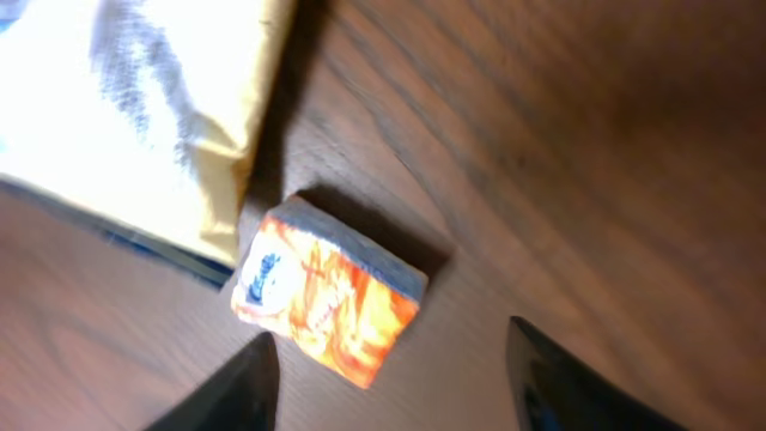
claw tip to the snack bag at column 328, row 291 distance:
6 cm
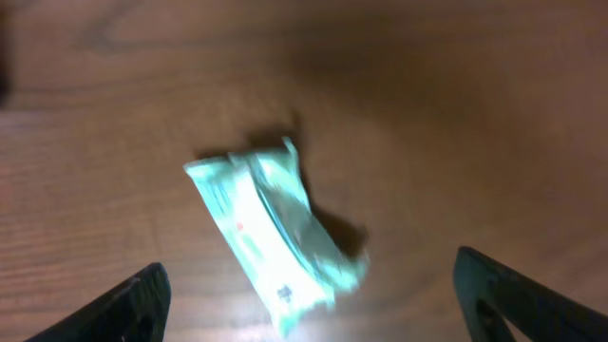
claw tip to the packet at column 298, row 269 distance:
13 cm
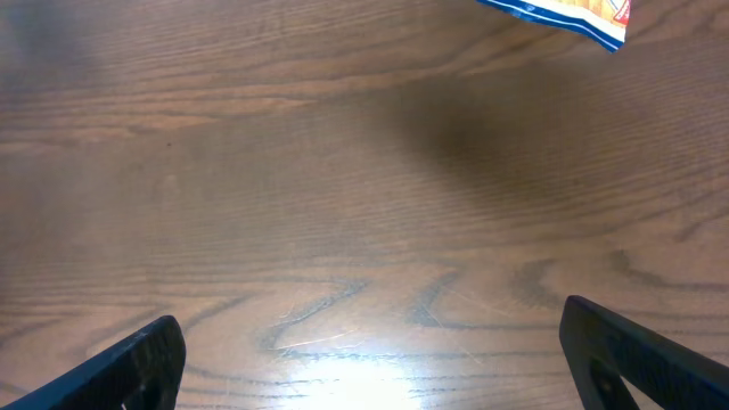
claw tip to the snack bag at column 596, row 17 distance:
36 cm
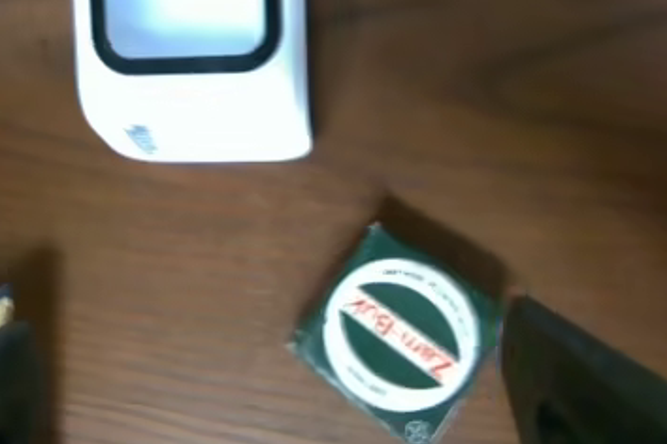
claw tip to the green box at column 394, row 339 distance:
15 cm
